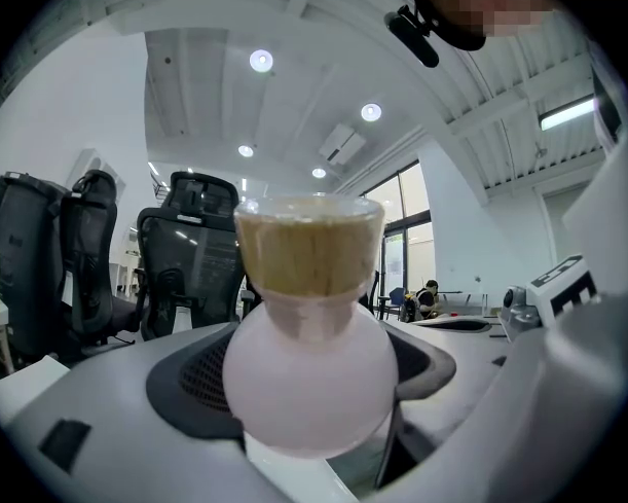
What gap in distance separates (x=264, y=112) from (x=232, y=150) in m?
1.930

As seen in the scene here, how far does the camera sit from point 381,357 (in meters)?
0.070

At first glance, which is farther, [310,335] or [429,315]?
[429,315]

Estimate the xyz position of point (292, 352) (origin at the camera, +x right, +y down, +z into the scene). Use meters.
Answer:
(-0.010, 0.048, 0.066)

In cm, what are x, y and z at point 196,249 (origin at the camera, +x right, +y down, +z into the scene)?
(-45.4, -0.6, 51.2)

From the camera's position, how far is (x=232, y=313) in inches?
25.26

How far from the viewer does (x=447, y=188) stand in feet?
8.456

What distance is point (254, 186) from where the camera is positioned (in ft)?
18.136

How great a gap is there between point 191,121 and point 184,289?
633.0cm

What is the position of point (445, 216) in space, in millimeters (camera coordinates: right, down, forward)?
(2724, -704, 2634)

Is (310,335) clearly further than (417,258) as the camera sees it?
No

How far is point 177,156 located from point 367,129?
21.323 feet

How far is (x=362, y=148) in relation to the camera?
4480 mm

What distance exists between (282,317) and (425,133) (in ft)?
15.743

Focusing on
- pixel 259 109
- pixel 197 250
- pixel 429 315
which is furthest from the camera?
pixel 259 109

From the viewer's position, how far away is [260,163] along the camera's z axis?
528.2cm

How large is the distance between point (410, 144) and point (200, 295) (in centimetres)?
505.7

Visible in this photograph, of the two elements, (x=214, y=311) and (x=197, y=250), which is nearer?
(x=197, y=250)

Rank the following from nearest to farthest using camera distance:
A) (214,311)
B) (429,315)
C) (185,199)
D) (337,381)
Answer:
(337,381) → (185,199) → (214,311) → (429,315)

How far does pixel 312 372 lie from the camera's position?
61mm

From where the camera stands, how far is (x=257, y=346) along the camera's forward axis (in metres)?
0.069

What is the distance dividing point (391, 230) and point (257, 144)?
5557 millimetres

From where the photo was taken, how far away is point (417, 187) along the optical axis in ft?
12.128
